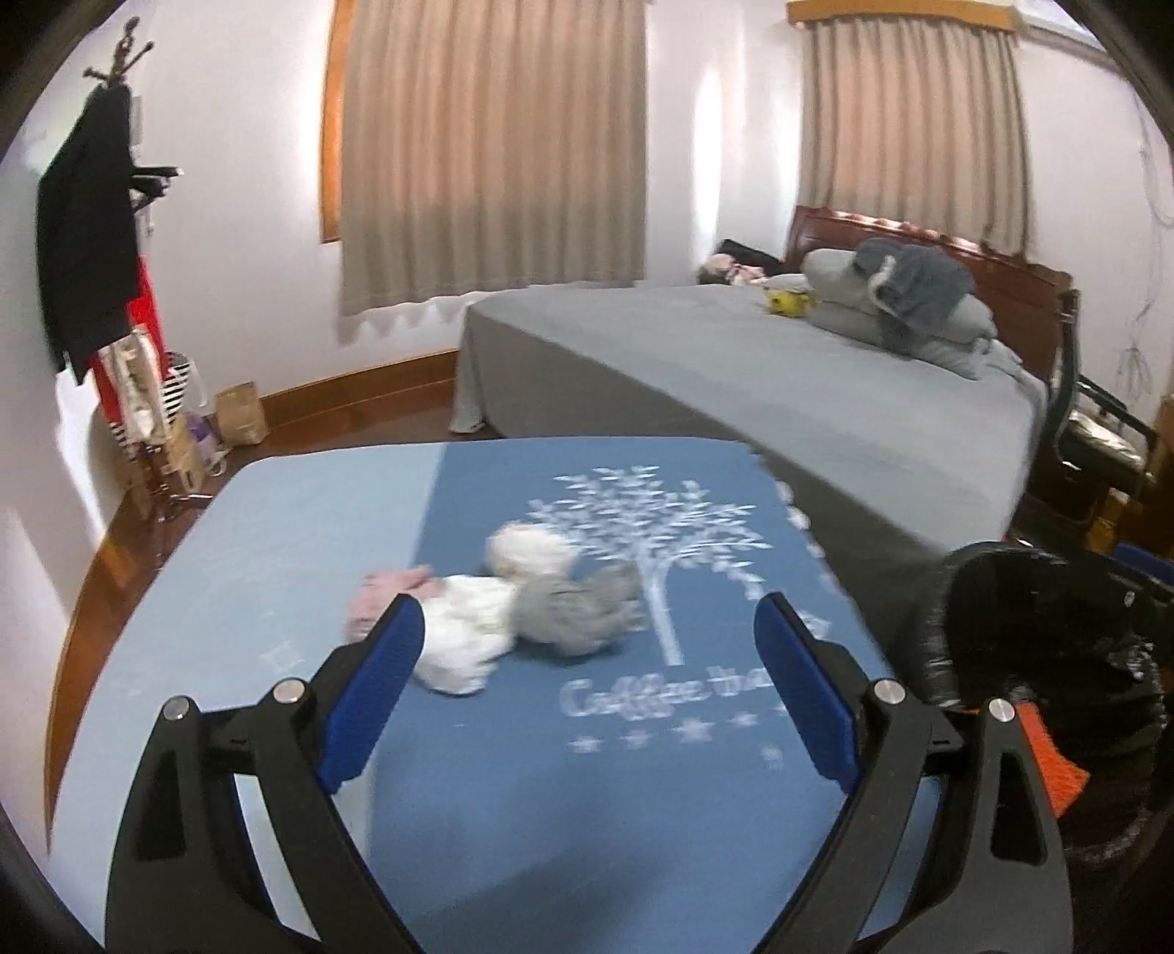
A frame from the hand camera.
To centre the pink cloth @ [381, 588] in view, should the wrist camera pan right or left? left
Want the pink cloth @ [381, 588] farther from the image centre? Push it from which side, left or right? right
